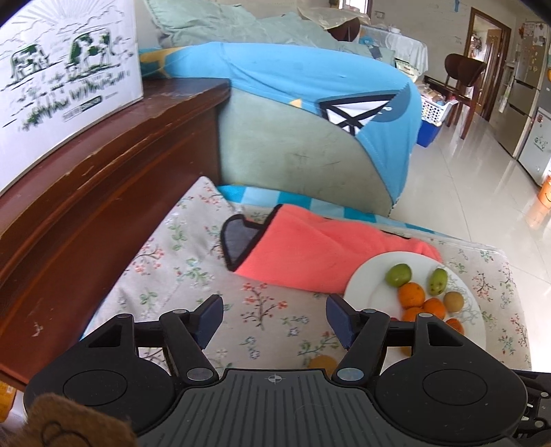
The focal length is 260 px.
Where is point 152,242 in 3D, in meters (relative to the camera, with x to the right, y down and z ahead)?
(-0.149, 0.006, 0.284)

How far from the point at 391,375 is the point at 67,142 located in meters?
0.303

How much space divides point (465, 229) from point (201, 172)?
1092mm

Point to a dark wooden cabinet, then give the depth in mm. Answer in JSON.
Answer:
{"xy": [86, 193], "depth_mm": 174}

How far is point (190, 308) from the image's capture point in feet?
0.888

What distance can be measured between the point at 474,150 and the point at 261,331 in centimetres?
244.3

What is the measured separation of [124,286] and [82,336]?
3.07 inches

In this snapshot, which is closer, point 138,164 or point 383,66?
point 138,164

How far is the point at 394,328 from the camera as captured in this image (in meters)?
0.086

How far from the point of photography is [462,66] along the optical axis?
1.520m

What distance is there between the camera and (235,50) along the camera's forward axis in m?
0.317

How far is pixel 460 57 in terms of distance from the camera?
1.597m

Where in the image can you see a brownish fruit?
[322, 363]

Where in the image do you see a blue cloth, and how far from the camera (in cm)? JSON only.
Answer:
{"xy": [310, 77], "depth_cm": 30.6}

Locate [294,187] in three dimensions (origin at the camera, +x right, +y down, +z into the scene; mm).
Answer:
(33, -89, 442)

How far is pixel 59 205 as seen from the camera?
0.148 metres

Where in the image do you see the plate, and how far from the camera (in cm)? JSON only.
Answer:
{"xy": [372, 285], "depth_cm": 29.1}

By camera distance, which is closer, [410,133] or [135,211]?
[135,211]

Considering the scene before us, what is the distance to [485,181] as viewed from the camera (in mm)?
1293

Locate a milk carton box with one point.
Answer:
(62, 72)

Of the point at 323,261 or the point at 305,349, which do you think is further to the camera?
the point at 323,261

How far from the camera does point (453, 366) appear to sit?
0.177ft
